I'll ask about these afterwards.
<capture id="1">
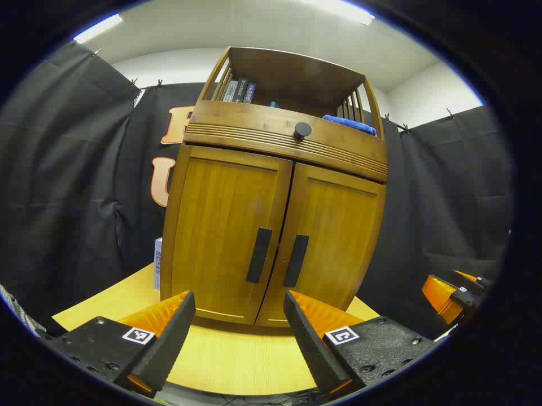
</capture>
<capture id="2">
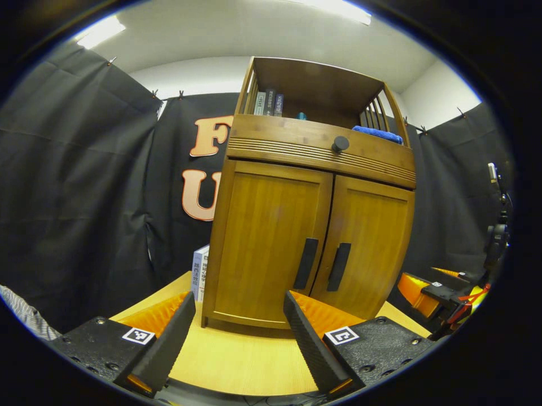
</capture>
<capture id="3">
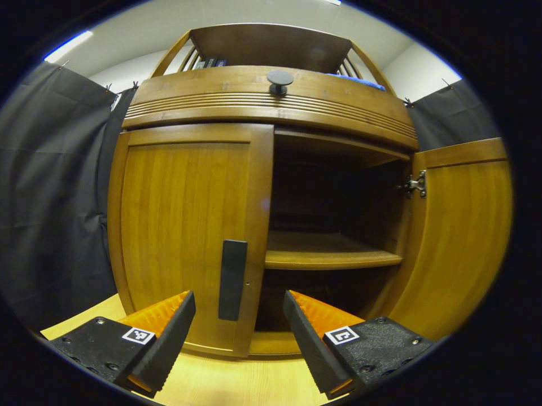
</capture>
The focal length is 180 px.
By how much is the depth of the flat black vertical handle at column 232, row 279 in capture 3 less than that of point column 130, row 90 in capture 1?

45.9 cm.

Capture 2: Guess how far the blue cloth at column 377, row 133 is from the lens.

47.1 cm.

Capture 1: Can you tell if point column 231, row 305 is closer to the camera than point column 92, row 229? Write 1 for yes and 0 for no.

1

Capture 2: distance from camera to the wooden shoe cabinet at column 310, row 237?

43.1 cm.

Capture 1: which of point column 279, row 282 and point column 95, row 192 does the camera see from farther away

Point column 95, row 192.

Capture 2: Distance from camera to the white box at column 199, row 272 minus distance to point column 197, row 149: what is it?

-34.0 cm.

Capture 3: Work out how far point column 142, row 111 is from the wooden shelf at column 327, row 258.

44.3 cm.

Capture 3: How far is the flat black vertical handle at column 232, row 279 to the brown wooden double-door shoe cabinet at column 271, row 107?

29.6 cm.

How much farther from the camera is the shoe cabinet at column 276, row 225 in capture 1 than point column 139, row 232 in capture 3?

18.4 cm.

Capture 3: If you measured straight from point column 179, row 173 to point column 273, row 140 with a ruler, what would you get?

15.3 cm.

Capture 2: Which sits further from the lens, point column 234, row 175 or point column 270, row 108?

Point column 270, row 108.

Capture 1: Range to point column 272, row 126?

41.0 cm.

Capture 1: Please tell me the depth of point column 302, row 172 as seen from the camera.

42.2 cm.

